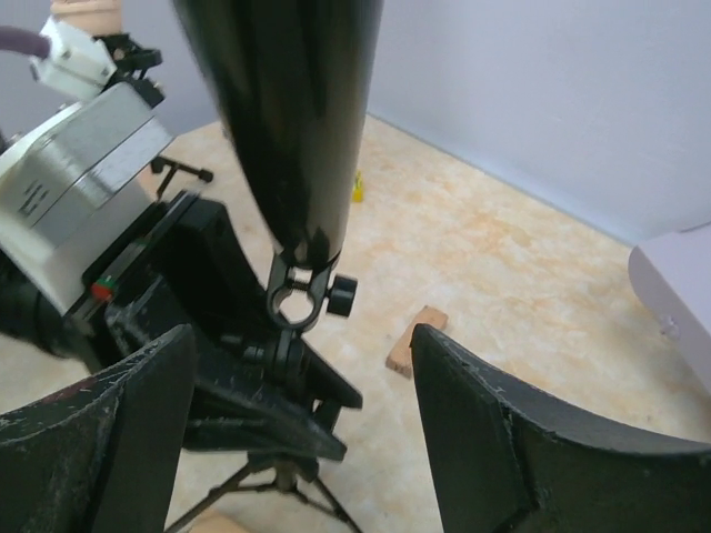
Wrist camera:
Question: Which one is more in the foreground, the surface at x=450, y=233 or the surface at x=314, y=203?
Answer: The surface at x=314, y=203.

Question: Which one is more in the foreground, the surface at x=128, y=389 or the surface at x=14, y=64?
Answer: The surface at x=128, y=389.

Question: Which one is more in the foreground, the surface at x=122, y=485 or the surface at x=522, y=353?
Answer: The surface at x=122, y=485.

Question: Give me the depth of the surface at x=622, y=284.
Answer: 53.2 cm.

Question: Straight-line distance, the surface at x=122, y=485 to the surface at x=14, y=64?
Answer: 64.3 cm.

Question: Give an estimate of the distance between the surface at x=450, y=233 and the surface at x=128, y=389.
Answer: 51.0 cm.

